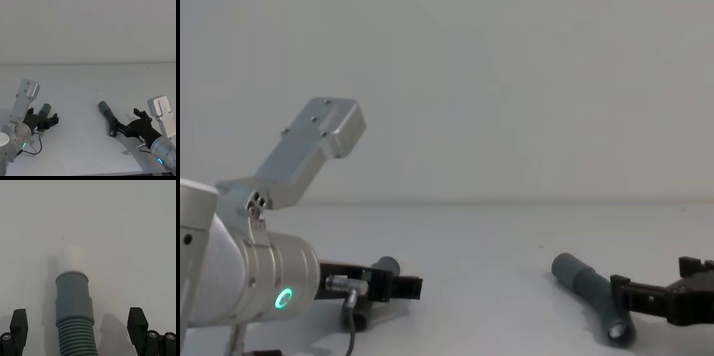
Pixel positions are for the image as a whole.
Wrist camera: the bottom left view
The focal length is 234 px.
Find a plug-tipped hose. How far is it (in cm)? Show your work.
Position in the image: (76, 335)
Endpoints: (56, 321), (93, 316)
Apparent size = √((93 - 56)² + (321 - 316)²) = 37 px
Actual size ≈ 2.6 cm
Depth = focal length · actual size / apparent size = 234 · 2.6 / 37 = 16.4 cm
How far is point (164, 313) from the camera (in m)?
0.181
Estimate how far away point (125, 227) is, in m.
0.224
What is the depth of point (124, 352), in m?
0.168
